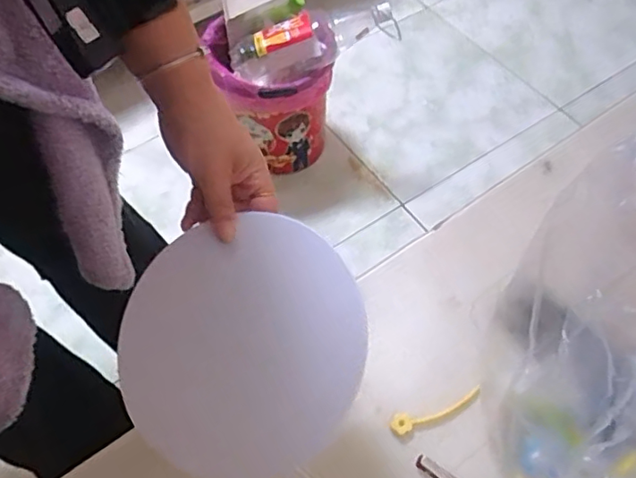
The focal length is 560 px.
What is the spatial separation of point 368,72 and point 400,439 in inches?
45.90

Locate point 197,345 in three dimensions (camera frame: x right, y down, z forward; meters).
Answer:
(-0.093, 0.082, 0.437)

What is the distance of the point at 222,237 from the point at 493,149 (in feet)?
3.28

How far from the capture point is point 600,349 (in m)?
0.43

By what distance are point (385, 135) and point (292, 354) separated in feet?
3.28

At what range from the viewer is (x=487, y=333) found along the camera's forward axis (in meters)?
0.54

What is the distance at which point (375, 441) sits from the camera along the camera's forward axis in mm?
506

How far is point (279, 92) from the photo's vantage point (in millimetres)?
1040

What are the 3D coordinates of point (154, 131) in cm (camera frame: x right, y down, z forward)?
(-36.2, -23.9, 125.8)

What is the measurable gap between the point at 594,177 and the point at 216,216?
0.905 ft

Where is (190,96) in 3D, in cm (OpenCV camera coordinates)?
(-9.6, -10.8, 42.9)

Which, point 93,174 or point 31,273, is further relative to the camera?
point 31,273

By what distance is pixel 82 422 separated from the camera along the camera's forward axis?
0.80m

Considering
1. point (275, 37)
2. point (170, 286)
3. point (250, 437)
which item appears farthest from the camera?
point (275, 37)

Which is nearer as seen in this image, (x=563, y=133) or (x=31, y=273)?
(x=31, y=273)

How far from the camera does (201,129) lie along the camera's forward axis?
0.43 m

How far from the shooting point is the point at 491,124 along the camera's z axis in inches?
52.01

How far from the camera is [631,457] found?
1.271ft

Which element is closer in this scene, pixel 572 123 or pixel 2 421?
pixel 2 421

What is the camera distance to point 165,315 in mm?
445

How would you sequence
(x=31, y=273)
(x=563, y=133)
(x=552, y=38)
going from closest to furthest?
(x=31, y=273) → (x=563, y=133) → (x=552, y=38)

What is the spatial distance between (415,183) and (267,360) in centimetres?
88.6

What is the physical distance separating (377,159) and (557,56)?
1.894 ft
